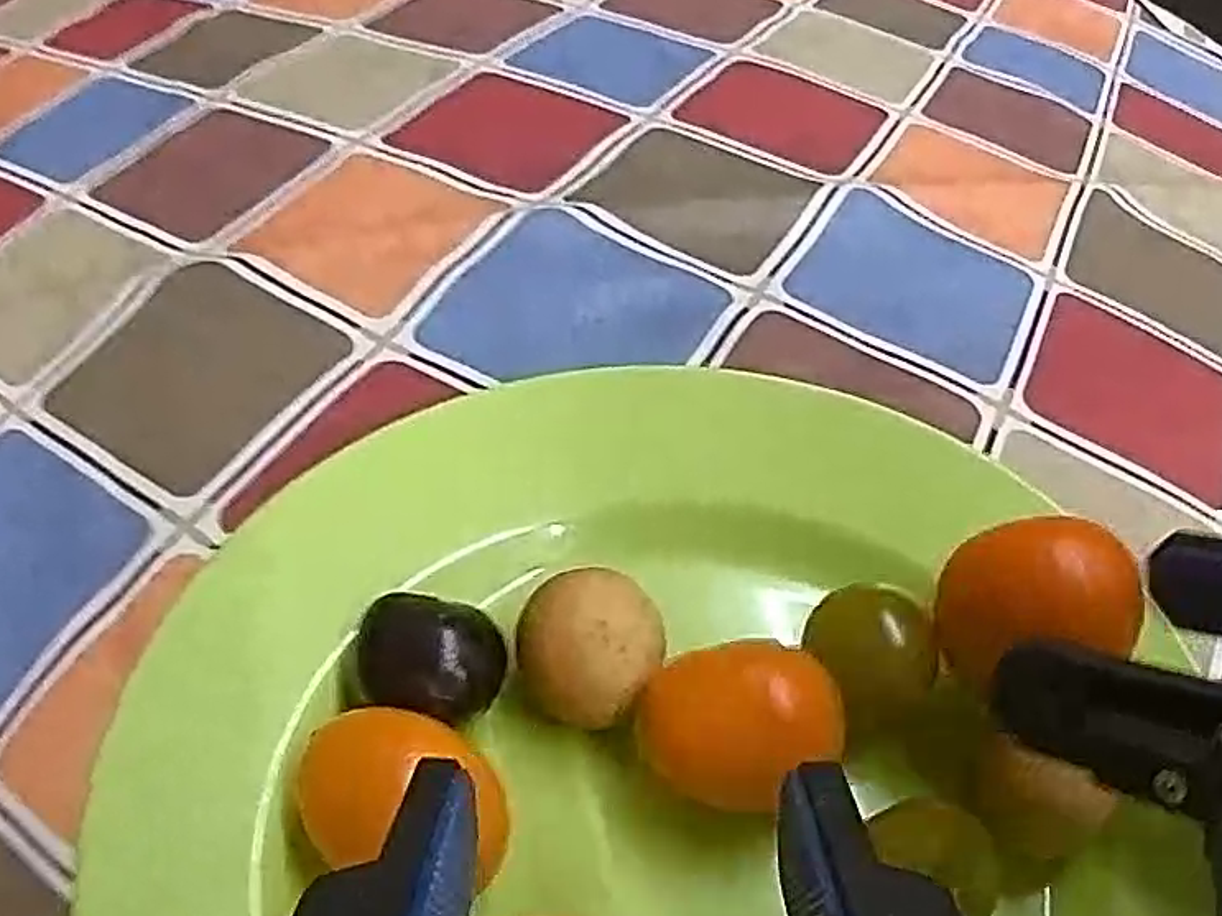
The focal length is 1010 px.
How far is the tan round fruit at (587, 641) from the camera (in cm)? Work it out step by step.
Actual span: about 2.9 cm
Endpoints: (540, 711), (630, 579)
Span in pixels = sqrt((630 - 540)^2 + (711 - 579)^2) = 160 px
Depth = focal length * actual span / span in pixels = 1010 * 2.9 / 160 = 18.3 cm
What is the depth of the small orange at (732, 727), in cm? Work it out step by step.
Actual span: about 3.2 cm
Endpoints: (667, 782), (814, 659)
Span in pixels = sqrt((814 - 667)^2 + (782 - 659)^2) = 192 px
Depth = focal length * actual span / span in pixels = 1010 * 3.2 / 192 = 16.8 cm
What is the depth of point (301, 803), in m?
0.16
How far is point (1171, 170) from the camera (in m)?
0.37
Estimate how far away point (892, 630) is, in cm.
18.0
